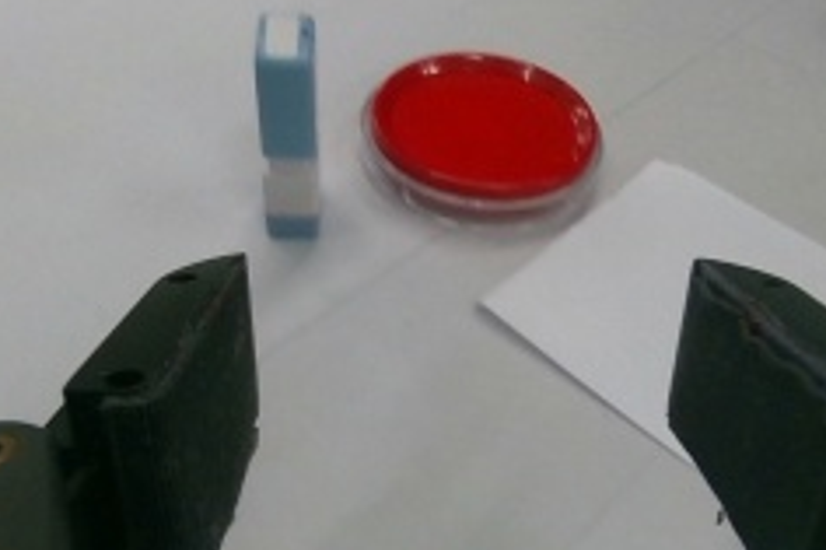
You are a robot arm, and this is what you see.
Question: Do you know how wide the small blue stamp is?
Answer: about 1.4 centimeters

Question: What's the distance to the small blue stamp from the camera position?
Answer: about 19.6 centimeters

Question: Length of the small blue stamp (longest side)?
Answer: about 6.2 centimeters

